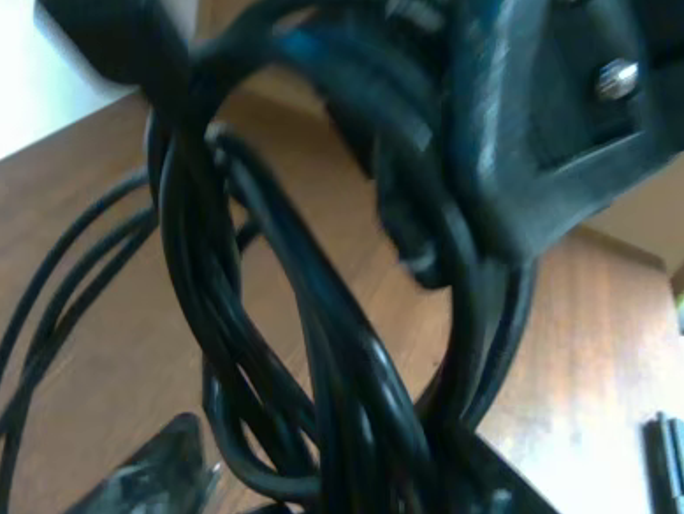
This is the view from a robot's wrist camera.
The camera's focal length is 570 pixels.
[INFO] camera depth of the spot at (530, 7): 91 millimetres
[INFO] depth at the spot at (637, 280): 779 millimetres
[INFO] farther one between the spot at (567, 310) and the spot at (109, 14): the spot at (567, 310)
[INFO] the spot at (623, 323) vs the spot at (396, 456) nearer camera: the spot at (396, 456)
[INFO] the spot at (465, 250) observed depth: 77 millimetres
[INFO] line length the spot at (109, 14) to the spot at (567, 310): 687 millimetres
